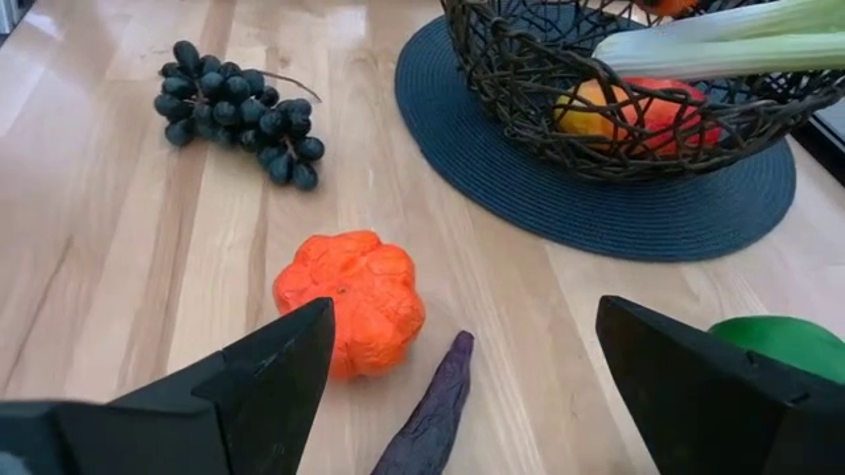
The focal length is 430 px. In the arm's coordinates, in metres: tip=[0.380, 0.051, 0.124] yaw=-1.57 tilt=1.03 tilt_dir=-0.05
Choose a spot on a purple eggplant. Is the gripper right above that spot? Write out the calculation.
Purple eggplant: pixel (429, 416)
Spot straight below the gripper: (425, 429)
Offset right in the image ≈ 0.002 m
Offset up in the image ≈ 0.006 m
Image right, in the arm's axes = (cos(yaw), sin(yaw)) = (cos(-1.57), sin(-1.57)) = (0.001, -1.000)
Image up, in the arm's axes = (-sin(yaw), cos(yaw)) = (1.000, 0.001)
Move = offset right · image right + offset up · image up = 0.002 · (0.001, -1.000) + 0.006 · (1.000, 0.001) = (0.006, -0.002) m
Goal = tip + move = (0.380, 0.051) + (0.006, -0.002) = (0.386, 0.049) m
Length of the move = √(0.006² + (-0.002)²) = 0.006 m
Lined up (within 0.02 m)? 0.006 < 0.02, so yes
